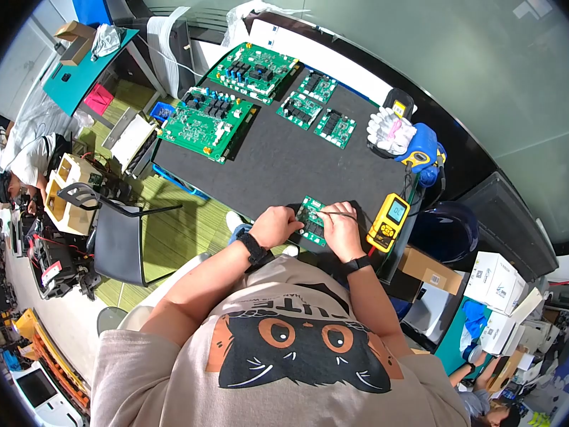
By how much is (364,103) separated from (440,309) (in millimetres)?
1046

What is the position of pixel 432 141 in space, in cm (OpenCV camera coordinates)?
(37.5, -18.8, 44.2)

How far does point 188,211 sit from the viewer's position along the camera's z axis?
131.8cm

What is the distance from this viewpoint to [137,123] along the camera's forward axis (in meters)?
0.928

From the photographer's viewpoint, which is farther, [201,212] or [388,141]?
[201,212]

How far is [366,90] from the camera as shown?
81.8 cm

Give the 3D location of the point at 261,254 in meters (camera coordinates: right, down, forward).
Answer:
(-0.041, 0.071, 0.378)

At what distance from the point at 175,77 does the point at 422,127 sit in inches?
58.37

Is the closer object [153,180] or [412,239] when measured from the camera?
[412,239]

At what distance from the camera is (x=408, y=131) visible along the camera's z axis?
45.5cm

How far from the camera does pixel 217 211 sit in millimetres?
1327

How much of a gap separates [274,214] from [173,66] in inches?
52.41

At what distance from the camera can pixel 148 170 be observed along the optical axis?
44.11 inches

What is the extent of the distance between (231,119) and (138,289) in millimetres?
1405

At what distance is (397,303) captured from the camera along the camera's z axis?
91.1 cm

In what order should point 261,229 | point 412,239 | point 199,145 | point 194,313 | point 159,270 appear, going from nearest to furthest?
point 194,313, point 261,229, point 199,145, point 412,239, point 159,270

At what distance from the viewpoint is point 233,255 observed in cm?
36.0

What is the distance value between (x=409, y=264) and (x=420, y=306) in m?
0.689

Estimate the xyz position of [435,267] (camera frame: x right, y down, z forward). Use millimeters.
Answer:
(524, 188, 612)

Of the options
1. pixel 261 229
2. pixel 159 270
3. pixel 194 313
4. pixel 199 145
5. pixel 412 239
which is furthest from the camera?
pixel 159 270

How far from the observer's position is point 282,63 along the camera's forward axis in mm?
499

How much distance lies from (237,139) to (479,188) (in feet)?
3.214

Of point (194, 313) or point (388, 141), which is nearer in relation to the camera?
point (194, 313)
